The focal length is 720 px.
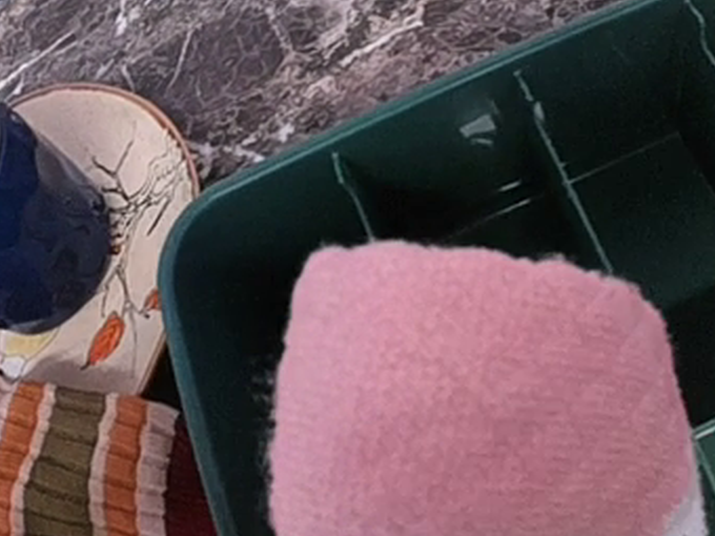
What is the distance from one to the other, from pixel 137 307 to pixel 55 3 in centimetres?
23.6

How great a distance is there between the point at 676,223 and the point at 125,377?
22.7 cm

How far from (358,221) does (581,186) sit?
0.286 ft

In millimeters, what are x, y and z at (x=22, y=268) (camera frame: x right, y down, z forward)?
(-134, 1, 268)

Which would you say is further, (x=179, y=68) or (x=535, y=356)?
(x=179, y=68)

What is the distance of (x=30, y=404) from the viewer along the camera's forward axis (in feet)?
0.936

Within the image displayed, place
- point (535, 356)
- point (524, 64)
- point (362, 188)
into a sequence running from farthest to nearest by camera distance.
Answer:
point (362, 188)
point (524, 64)
point (535, 356)

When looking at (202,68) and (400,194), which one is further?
(202,68)

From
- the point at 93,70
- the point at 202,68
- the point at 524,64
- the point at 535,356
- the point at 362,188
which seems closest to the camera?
the point at 535,356

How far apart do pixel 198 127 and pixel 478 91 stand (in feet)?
0.567

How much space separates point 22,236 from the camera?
0.861 ft

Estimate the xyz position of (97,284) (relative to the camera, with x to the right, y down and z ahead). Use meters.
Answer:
(-0.118, 0.009, 0.314)

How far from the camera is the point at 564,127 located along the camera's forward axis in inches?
9.27

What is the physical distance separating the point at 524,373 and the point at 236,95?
289 millimetres

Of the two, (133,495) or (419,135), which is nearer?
(419,135)

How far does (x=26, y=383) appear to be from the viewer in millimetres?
290

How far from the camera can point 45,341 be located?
1.038 feet

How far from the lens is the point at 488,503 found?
0.238 feet

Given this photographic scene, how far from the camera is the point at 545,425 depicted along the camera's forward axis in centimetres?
7.5

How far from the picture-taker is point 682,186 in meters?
0.252

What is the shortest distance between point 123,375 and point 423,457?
0.802 feet

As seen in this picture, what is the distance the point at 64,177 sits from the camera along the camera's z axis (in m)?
0.287

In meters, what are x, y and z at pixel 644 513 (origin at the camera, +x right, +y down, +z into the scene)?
(0.036, 0.032, 0.084)
